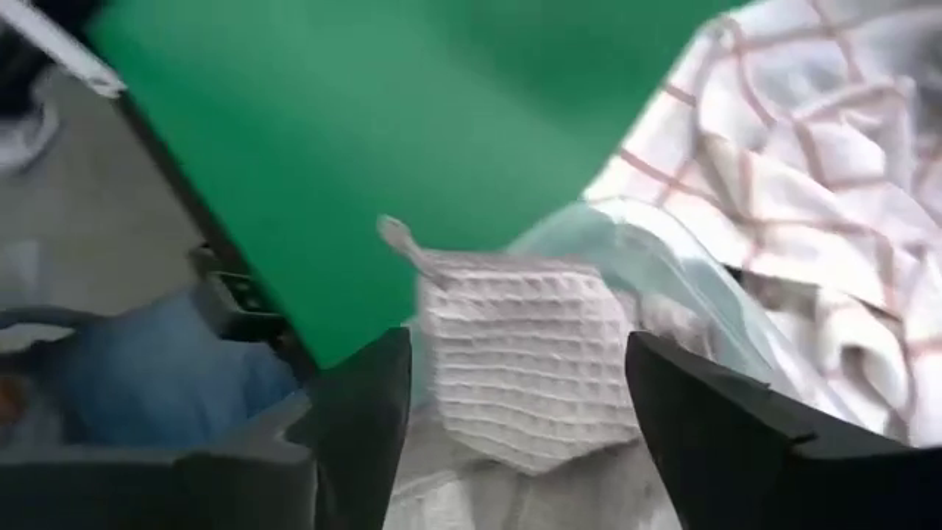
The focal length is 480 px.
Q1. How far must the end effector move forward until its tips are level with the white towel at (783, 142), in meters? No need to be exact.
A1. 0.19 m

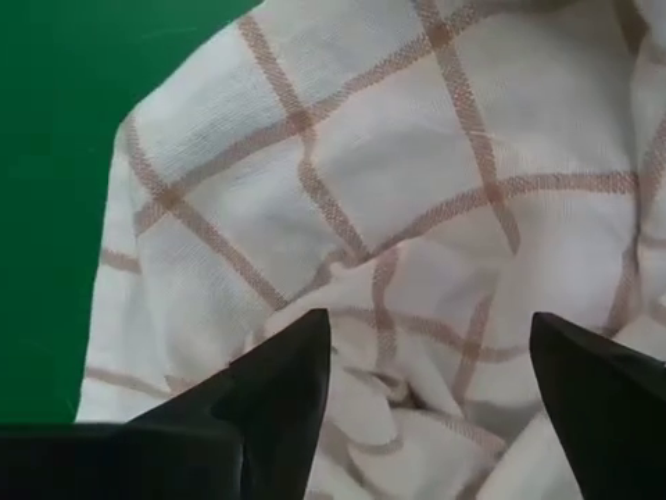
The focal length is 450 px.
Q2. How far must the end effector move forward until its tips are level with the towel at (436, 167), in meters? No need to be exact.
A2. 0.06 m

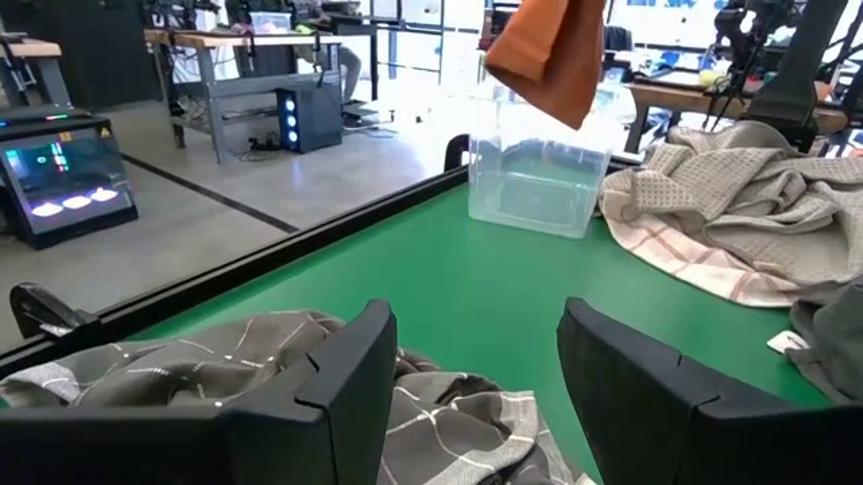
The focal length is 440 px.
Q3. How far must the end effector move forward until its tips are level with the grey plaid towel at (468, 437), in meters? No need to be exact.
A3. 0.08 m

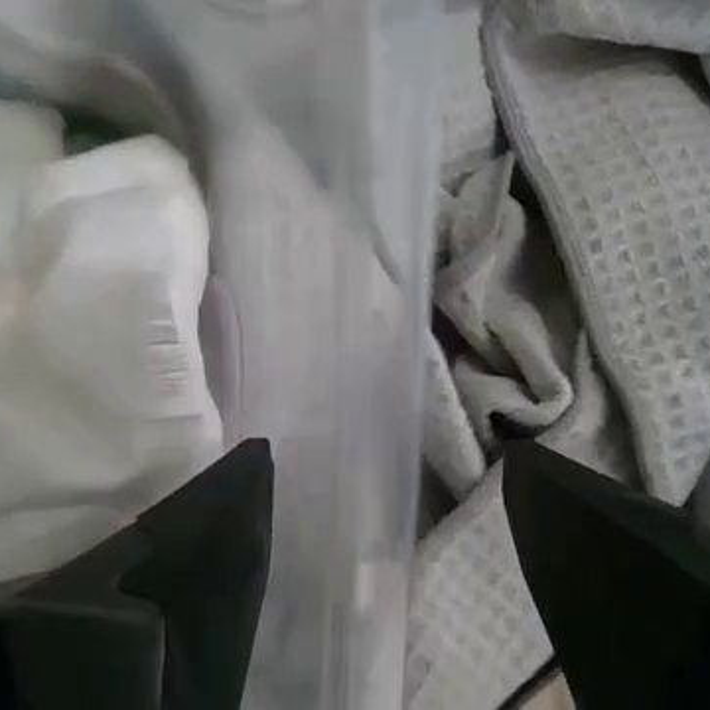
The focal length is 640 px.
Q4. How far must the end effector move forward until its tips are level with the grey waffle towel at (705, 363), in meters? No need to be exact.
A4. 0.09 m

